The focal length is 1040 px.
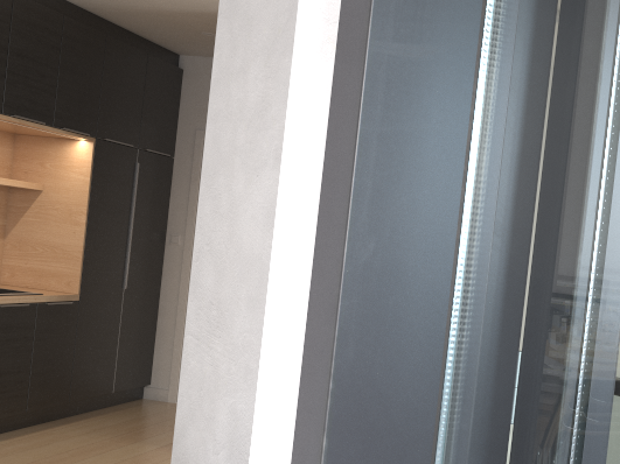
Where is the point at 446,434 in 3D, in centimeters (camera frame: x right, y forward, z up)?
(13, 97, -19)

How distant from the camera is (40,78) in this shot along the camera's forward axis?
638 centimetres

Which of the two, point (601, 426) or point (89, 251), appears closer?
point (601, 426)

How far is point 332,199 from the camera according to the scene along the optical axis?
3.15 ft

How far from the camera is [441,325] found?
982 millimetres

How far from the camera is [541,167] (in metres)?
0.89

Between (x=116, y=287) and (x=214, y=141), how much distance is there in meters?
6.53

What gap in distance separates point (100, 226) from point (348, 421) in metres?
6.45

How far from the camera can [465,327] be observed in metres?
0.96

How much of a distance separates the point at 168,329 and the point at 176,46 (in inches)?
85.2

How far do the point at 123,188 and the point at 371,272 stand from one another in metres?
6.67

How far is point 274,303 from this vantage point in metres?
0.97

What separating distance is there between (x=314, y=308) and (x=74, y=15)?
6150mm

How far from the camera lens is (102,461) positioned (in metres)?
5.94

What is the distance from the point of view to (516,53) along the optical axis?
3.08 ft

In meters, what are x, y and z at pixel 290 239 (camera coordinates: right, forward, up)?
(-0.02, 0.97, -0.01)

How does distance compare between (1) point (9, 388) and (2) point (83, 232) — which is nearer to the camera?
(1) point (9, 388)

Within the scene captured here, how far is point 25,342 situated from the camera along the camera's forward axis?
255 inches

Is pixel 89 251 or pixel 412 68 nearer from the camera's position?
pixel 412 68

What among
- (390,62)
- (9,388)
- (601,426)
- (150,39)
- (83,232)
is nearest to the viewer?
(601,426)

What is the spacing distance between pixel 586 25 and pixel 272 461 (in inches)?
19.1

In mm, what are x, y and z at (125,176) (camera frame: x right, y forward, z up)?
(-1300, 7483, 389)

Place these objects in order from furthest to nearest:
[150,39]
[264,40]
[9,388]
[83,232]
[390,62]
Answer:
[150,39] → [83,232] → [9,388] → [264,40] → [390,62]
